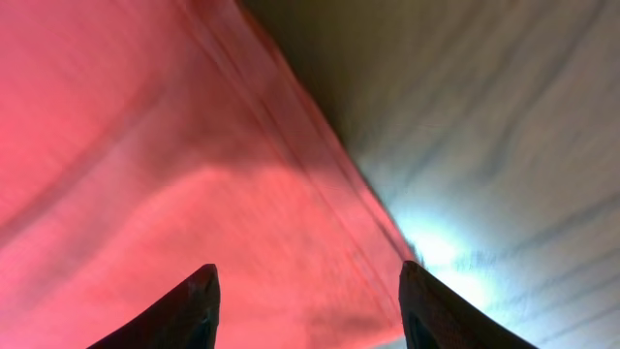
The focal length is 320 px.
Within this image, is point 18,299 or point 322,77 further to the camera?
point 18,299

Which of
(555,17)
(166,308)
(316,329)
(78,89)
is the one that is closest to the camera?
(166,308)

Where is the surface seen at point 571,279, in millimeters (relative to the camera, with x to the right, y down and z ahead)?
(117, 47, 138)

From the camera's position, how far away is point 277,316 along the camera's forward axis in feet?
0.511

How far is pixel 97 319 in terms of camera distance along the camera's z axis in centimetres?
16.6

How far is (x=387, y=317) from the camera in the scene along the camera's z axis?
151mm

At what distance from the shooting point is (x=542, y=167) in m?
0.125

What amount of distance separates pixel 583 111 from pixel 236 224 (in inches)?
5.75

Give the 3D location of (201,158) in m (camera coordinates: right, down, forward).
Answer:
(-0.046, -0.006, 0.135)

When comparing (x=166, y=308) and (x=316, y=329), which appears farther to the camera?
(x=316, y=329)

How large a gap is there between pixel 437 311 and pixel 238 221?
9.5cm

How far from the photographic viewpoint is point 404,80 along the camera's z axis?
119 mm

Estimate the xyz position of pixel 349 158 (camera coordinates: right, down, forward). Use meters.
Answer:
(0.017, -0.006, 0.130)

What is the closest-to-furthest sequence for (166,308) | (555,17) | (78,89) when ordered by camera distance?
(166,308)
(555,17)
(78,89)

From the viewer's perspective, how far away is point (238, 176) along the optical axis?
0.136 metres

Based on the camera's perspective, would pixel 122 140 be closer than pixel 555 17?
No

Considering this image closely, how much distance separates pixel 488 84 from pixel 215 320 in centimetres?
12.5

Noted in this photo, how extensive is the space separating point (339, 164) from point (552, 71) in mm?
86

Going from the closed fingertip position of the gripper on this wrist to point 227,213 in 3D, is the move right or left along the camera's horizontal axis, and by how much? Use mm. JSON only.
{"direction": "left", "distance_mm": 36}

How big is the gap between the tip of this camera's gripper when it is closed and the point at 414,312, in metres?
0.031

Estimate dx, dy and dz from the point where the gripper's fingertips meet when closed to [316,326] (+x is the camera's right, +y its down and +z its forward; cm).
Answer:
(0.5, 4.1, 6.1)

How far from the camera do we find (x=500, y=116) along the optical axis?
12.0cm

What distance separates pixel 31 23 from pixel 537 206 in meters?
0.218

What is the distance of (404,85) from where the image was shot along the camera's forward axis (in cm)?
12.0

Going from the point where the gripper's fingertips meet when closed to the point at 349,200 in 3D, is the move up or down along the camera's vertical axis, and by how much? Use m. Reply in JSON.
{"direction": "up", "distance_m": 0.023}

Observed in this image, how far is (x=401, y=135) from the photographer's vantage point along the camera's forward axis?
0.126m

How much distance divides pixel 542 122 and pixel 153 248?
17.6 centimetres
